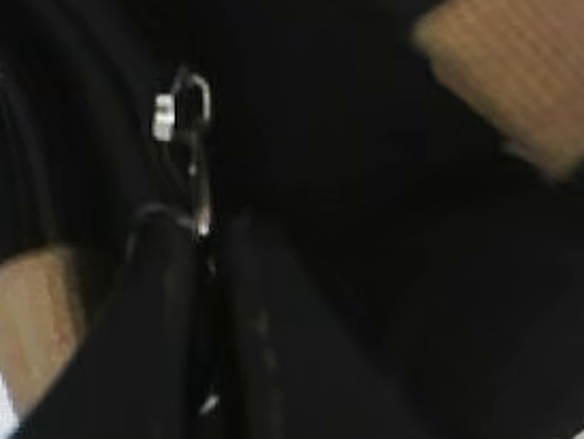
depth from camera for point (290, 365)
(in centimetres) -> 9 centimetres
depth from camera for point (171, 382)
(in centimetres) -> 9 centimetres
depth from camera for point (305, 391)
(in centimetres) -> 9 centimetres
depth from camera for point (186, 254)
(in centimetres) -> 11 centimetres
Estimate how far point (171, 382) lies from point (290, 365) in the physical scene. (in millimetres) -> 10 millimetres
